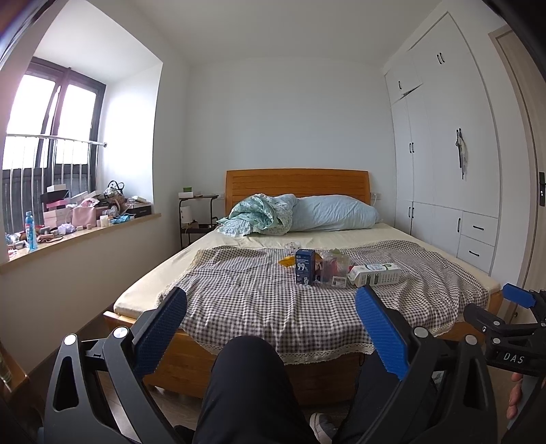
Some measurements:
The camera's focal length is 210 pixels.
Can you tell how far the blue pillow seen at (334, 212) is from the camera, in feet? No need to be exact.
6

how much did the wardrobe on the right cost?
can't tell what it cost just from a photo.

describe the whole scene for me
it's a bedroom with pale walls, a wide bed with a wooden headboard in the middle, and a tall white wardrobe on the right. a few small items sit on a checked cloth spread over the bed, and there's a window with a cluttered ledge on the left. black gripper fingers with blue parts and someone's dark-trousered legs show in the foreground.

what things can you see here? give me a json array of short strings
["bed", "wooden headboard", "checked cloth", "pillow", "crumpled pale green fabric", "dark blue box", "window", "cluttered ledge", "blue bottle", "small side table", "white wardrobe", "black gripper fingers with blue parts", "person's legs in dark trousers"]

